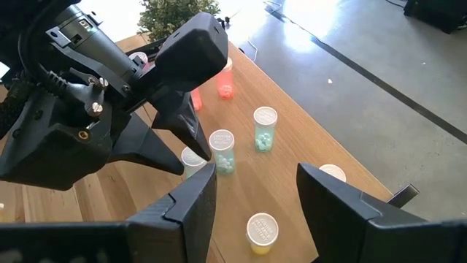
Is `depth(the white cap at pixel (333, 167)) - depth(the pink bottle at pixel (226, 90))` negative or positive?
negative
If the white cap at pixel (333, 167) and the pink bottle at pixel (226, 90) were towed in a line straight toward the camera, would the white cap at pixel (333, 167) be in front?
yes
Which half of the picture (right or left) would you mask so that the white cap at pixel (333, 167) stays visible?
left
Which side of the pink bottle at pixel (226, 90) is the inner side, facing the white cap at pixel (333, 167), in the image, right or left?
right
